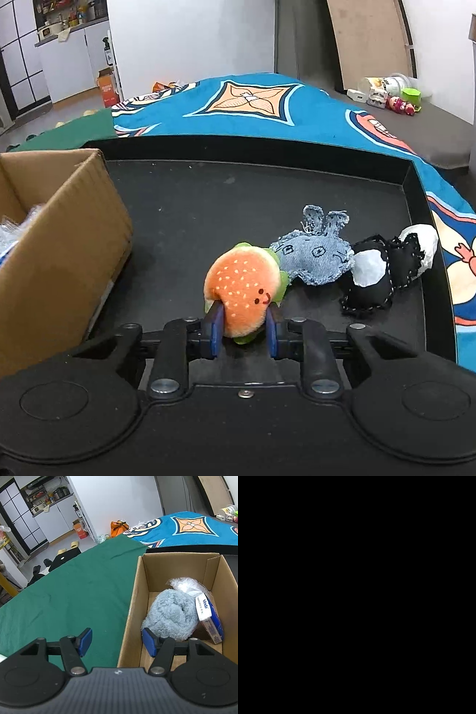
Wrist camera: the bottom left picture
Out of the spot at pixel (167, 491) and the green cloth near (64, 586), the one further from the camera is the spot at pixel (167, 491).
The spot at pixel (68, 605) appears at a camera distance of 0.39 meters.
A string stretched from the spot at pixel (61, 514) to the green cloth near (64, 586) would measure 2.36 meters.
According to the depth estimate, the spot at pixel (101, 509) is 1.26 meters from the camera.
